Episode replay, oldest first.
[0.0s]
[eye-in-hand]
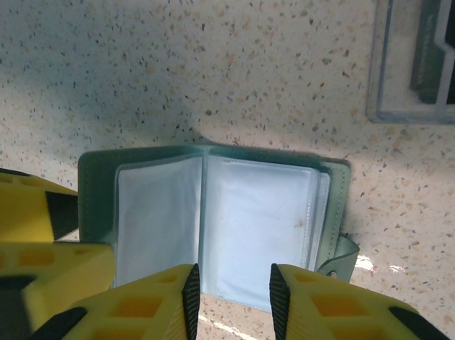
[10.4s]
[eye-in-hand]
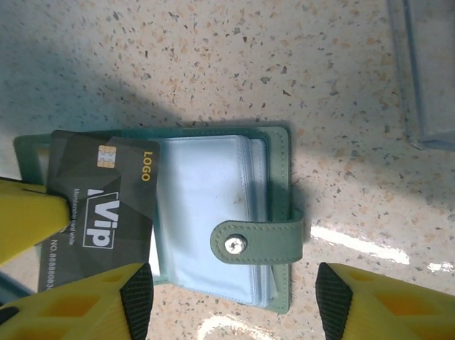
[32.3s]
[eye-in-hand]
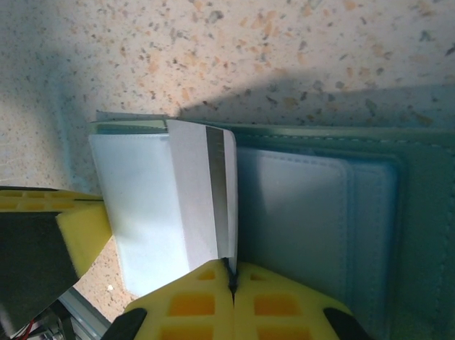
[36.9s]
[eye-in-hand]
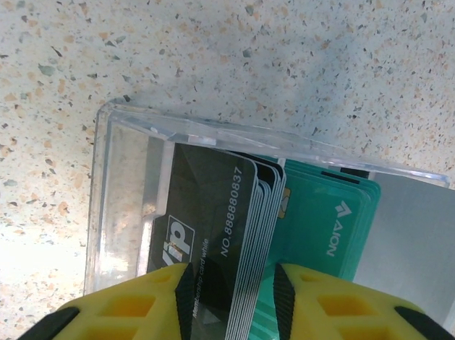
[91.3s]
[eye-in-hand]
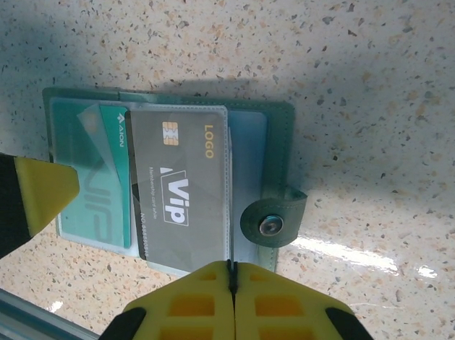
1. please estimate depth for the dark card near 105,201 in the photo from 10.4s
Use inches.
about 5.7 inches
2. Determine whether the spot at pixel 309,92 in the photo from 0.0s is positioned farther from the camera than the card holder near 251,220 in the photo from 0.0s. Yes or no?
no
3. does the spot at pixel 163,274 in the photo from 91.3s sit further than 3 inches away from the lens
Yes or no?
yes
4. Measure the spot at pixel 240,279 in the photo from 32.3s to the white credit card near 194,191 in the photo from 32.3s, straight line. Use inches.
about 1.6 inches
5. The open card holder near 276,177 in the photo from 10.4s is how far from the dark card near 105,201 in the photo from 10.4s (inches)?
about 3.4 inches
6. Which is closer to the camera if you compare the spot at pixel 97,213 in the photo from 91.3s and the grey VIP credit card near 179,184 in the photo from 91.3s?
the grey VIP credit card near 179,184 in the photo from 91.3s
